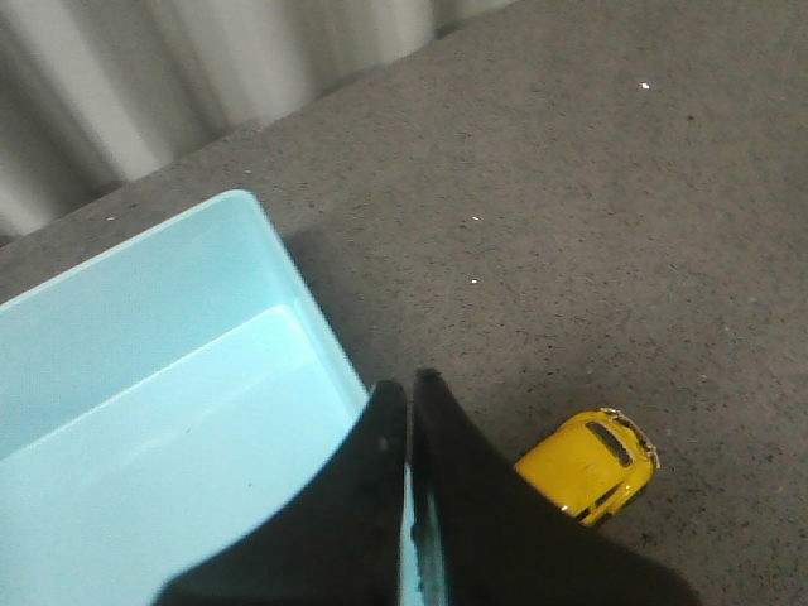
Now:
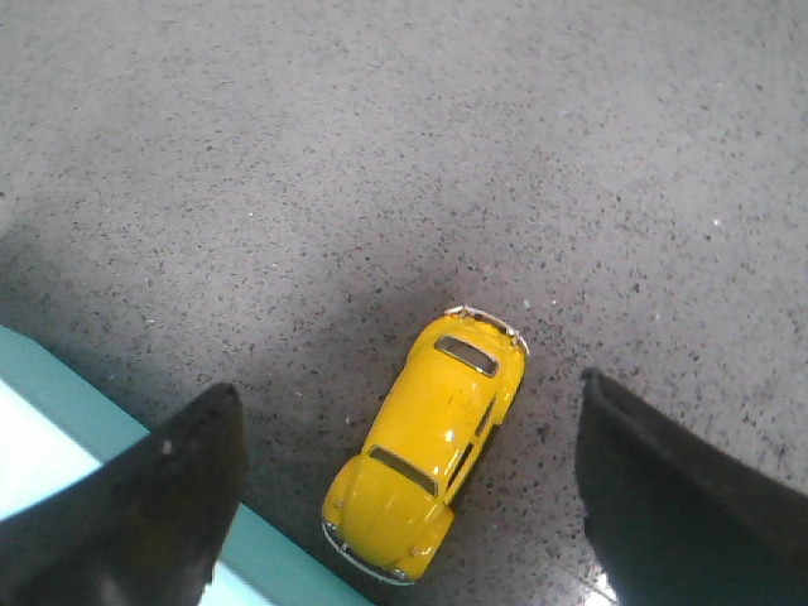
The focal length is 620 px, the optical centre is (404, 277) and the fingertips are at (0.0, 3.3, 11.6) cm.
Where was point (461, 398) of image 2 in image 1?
[595, 469]
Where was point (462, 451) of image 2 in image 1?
[581, 509]
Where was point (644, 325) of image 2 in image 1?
[766, 490]
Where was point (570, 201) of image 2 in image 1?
[734, 368]
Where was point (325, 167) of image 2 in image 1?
[542, 269]
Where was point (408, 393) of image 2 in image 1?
[553, 449]
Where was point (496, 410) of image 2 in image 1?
[616, 498]
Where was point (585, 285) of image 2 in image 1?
[724, 438]
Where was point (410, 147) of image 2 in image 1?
[614, 279]
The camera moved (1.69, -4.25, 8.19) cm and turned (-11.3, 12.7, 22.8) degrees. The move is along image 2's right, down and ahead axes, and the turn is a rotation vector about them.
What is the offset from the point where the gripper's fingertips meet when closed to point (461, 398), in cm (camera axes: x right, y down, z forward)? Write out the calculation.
Same point in image 1: (595, 469)
Lens distortion: small
Without the rotation = (595, 469) rotated by (11.3, -12.7, -22.8) degrees = (483, 282)
Parallax in y = 282 - 398 = -116 px
Pixels from centre = 282 - 277 = 5 px
Depth = (focal length * move down - pixels from centre * move ahead) / parallax = (620 * (-4.25) - 5 * 8.19) / (-116) = (-2635 - 40.95) / (-116) = -2675.95 / (-116) = 23.1 cm
Right of the camera = (x - centre x) * depth / focal length = (461 - 404) * 23.1 / 620 = 2.1 cm
Down from the camera = (y - centre y) * depth / focal length = (398 - 277) * 23.1 / 620 = 4.5 cm
Offset = (right, down, depth) - fingertips = (2.1, 4.5, 23.1) - (0.0, 3.3, 11.6) = (2.1, 1.2, 11.5) cm
Between the fingers? no
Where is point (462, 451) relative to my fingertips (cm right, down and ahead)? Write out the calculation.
Same point in image 1: (581, 509)
Lens distortion: small
Without the rotation = (581, 509) rotated by (11.3, -12.7, -22.8) degrees = (483, 321)
Parallax in y = 321 - 451 = -130 px
Pixels from centre = 321 - 277 = 44 px
Depth = (focal length * move down - pixels from centre * move ahead) / parallax = (620 * (-4.25) - 44 * 8.19) / (-130) = (-2635 - 360.36) / (-130) = -2995.36 / (-130) = 23.0 cm
Right of the camera = (x - centre x) * depth / focal length = (462 - 404) * 23.0 / 620 = 2.2 cm
Down from the camera = (y - centre y) * depth / focal length = (451 - 277) * 23.0 / 620 = 6.5 cm
Offset = (right, down, depth) - fingertips = (2.2, 6.5, 23.0) - (0.0, 3.3, 11.6) = (2.2, 3.2, 11.4) cm
Between the fingers? no
